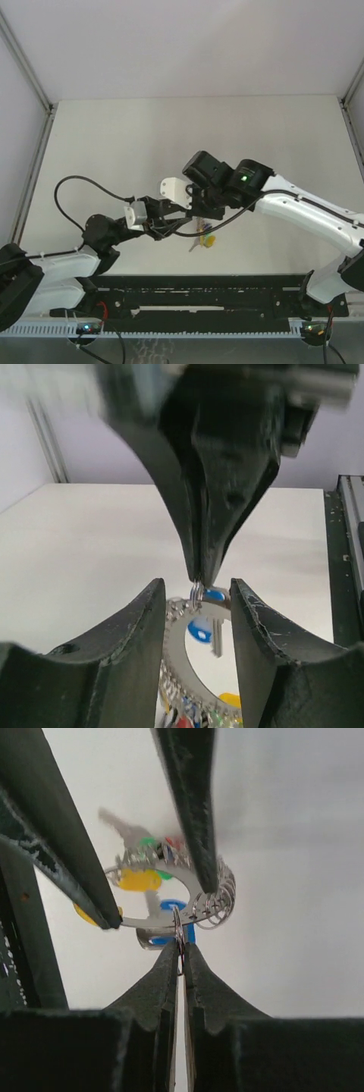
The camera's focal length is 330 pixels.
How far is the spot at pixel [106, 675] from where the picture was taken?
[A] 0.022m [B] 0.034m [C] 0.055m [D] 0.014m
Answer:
[C] 0.055m
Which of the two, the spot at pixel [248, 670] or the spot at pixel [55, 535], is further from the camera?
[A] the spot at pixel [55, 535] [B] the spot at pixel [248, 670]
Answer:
[A] the spot at pixel [55, 535]
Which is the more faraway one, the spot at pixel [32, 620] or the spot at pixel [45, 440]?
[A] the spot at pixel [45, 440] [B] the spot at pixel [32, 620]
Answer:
[A] the spot at pixel [45, 440]
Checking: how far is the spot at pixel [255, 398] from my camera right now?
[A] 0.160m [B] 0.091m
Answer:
[B] 0.091m
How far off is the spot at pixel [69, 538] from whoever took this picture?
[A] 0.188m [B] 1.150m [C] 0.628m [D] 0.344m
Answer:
[C] 0.628m
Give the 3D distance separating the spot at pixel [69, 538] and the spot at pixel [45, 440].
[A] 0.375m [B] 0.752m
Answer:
[A] 0.375m
